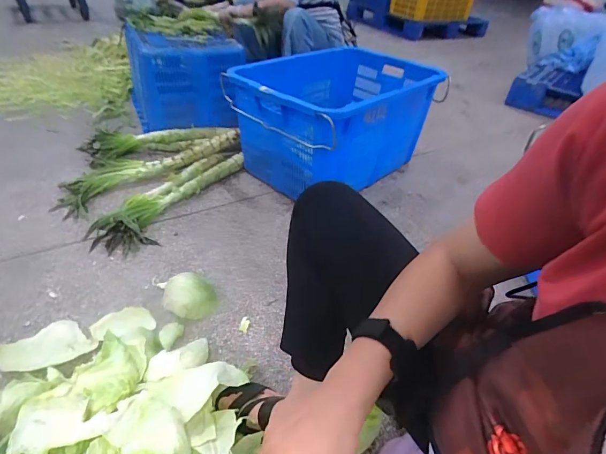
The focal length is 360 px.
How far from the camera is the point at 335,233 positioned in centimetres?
58.6

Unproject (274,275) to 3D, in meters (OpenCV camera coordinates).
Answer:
(-0.076, 0.128, 0.962)

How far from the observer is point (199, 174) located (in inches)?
49.66

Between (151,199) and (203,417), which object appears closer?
(203,417)

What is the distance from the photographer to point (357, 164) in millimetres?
1229

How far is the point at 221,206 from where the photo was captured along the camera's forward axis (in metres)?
1.205

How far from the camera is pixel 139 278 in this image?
0.927 m

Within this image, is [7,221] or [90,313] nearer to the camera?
[90,313]

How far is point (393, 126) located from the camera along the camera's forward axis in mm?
1243

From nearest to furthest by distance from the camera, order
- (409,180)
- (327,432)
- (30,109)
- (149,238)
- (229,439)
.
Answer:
(327,432)
(229,439)
(149,238)
(409,180)
(30,109)

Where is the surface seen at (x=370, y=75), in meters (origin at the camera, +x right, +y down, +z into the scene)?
(0.294, -0.656, 1.576)

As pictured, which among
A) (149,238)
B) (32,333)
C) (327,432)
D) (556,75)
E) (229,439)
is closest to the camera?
(327,432)

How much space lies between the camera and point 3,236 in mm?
1010

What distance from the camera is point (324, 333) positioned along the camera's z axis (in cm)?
59.3

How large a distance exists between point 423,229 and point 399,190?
22.4 centimetres

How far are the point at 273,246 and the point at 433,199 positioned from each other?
619 mm

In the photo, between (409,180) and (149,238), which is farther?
(409,180)

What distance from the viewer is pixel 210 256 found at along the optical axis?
1007 mm

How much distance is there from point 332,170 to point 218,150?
0.468 m

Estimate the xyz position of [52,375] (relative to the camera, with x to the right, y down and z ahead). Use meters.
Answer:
(-0.476, 0.282, 0.692)

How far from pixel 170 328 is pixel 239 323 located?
150 mm

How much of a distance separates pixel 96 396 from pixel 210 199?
72.5 centimetres

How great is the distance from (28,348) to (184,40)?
1231mm
